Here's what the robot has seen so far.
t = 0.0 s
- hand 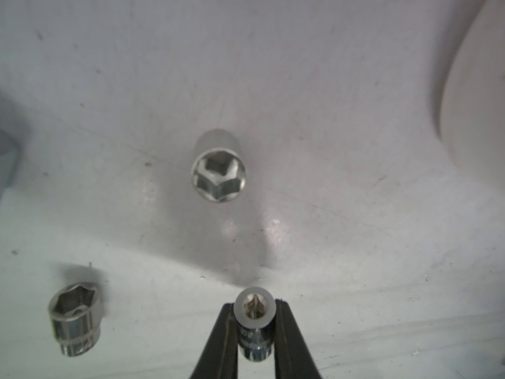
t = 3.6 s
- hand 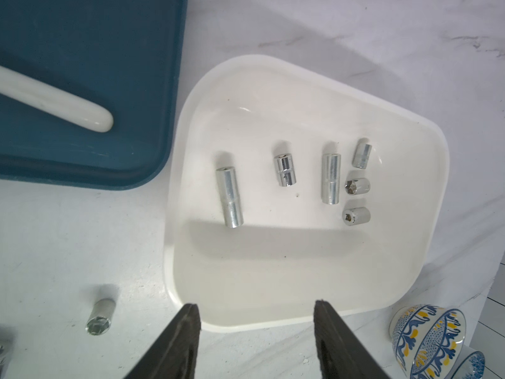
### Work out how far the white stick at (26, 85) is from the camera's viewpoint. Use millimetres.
116

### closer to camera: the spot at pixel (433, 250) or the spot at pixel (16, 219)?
spot at pixel (16, 219)

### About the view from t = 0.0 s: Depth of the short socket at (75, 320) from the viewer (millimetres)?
78

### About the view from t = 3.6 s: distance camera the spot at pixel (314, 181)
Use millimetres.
221

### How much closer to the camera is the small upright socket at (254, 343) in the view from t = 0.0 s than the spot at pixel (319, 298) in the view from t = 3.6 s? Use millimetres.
108

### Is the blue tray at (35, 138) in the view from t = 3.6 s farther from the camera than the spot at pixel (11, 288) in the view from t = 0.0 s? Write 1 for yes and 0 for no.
1

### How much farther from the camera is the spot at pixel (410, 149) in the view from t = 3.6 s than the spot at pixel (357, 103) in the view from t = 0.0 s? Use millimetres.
137

